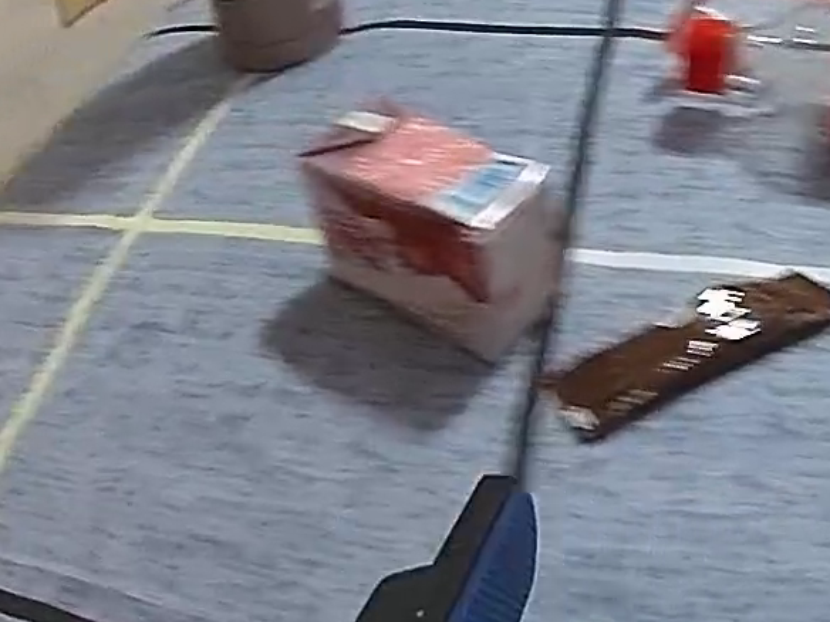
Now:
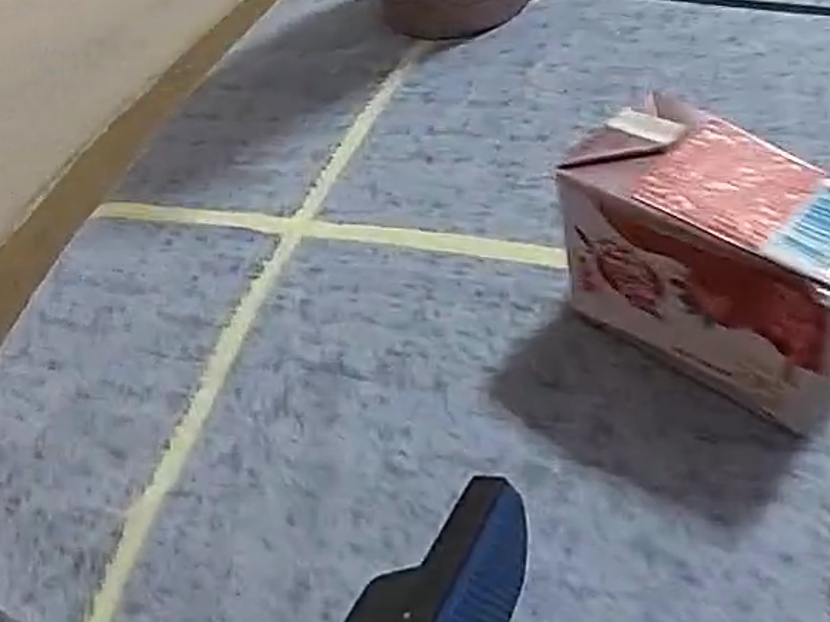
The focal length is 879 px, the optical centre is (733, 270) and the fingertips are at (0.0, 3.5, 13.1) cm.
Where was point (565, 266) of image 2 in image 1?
[324, 241]
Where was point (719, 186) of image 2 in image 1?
[411, 162]
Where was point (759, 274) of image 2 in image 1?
[437, 228]
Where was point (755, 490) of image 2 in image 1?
[451, 405]
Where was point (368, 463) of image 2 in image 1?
[167, 391]
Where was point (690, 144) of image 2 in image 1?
[396, 133]
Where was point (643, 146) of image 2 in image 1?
[360, 137]
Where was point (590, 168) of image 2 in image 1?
[322, 155]
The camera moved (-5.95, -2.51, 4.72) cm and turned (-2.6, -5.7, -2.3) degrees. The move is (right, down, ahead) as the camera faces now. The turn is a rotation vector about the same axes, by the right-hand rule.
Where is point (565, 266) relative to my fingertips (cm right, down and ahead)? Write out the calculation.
Match in image 1: (324, 241)
Lens distortion: too large to triangulate
Depth by eye: about 23.3 cm
Right of the camera = (x - centre x) * depth / focal length = (565 - 733) * 23.3 / 879 = -4.5 cm
Down from the camera = (y - centre y) * depth / focal length = (266 - 270) * 23.3 / 879 = -0.1 cm
Offset = (right, down, depth) - fingertips = (-4.5, -0.1, 23.3) - (0.0, 3.5, 13.1) = (-4.5, -3.6, 10.2) cm
If I closed now, would that point be between the fingertips? no
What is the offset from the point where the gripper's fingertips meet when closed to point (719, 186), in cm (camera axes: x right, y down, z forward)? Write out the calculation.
Match in image 1: (411, 162)
Lens distortion: too large to triangulate
Depth by eye: about 18.3 cm
Right of the camera = (x - centre x) * depth / focal length = (719 - 733) * 18.3 / 879 = -0.3 cm
Down from the camera = (y - centre y) * depth / focal length = (186 - 270) * 18.3 / 879 = -1.7 cm
Offset = (right, down, depth) - fingertips = (-0.3, -1.7, 18.3) - (0.0, 3.5, 13.1) = (-0.3, -5.2, 5.2) cm
If I closed now, would that point be between the fingertips? no
